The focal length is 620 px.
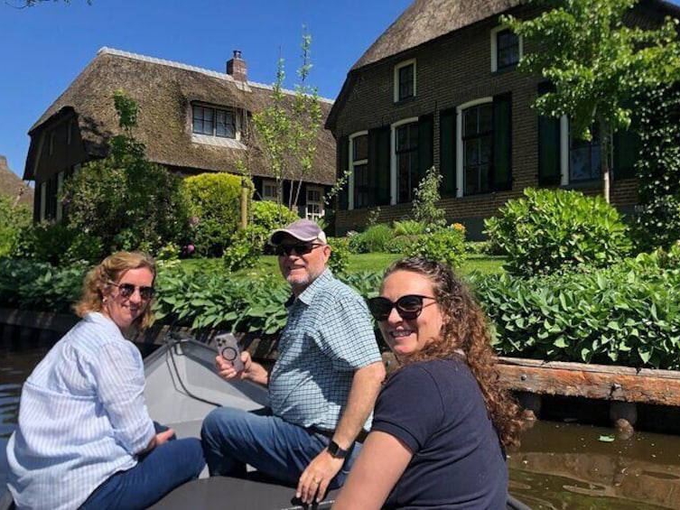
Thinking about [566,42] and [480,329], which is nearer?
[480,329]

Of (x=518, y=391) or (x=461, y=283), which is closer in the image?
(x=461, y=283)

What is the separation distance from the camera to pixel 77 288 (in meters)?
10.8

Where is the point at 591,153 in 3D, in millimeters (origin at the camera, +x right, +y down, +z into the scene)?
(5456, -2197, 13253)

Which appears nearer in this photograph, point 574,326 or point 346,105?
point 574,326

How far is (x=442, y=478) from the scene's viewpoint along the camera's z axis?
162 centimetres

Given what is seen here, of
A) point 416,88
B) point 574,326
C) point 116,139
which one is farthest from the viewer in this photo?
point 416,88

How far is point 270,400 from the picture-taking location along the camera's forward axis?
2981mm

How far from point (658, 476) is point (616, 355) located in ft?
3.99

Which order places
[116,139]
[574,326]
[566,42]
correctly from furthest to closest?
[116,139] > [566,42] > [574,326]

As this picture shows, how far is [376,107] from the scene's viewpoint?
765 inches

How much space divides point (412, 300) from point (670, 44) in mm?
10602

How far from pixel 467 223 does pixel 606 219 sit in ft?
28.7

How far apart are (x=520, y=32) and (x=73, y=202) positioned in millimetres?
10647

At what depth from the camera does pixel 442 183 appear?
658 inches

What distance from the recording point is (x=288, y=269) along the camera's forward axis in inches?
122

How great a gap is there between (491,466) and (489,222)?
6.78 m

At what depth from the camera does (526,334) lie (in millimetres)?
5772

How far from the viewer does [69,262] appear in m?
14.3

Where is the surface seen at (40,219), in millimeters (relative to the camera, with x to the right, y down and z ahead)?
(-14684, -1725, 30479)

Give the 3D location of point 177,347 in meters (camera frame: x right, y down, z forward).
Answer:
(-1.20, 0.68, 4.57)

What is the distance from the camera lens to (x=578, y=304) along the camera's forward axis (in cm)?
556

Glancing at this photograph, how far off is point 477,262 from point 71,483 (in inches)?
363
